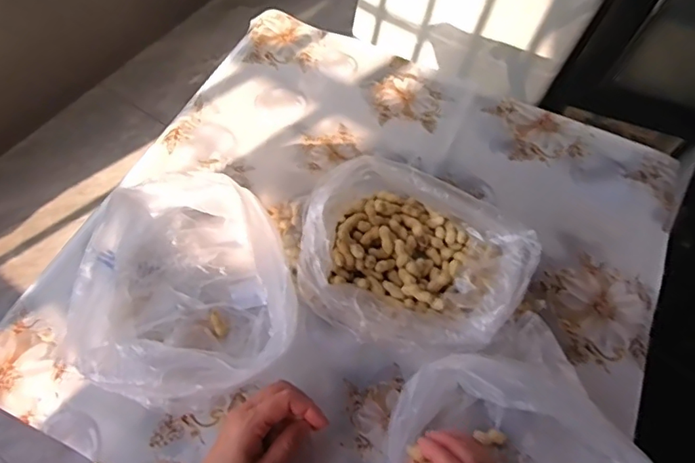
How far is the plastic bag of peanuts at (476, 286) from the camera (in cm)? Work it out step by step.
Endpoints: (307, 202), (522, 300)
Real size ≈ 23.9 cm
Size in the image = sqrt((522 - 307)^2 + (300 - 202)^2) = 236 px
Focal length ≈ 510 px
Distance from the camera = focal length * real size / size in the image = 510 * 23.9 / 236 = 51.6 cm
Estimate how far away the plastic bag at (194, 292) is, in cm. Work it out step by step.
Endpoints: (179, 173), (179, 414)
Real size ≈ 23.9 cm
Size in the image = 414 - 173 = 241 px
Distance from the camera = focal length * real size / size in the image = 510 * 23.9 / 241 = 50.6 cm
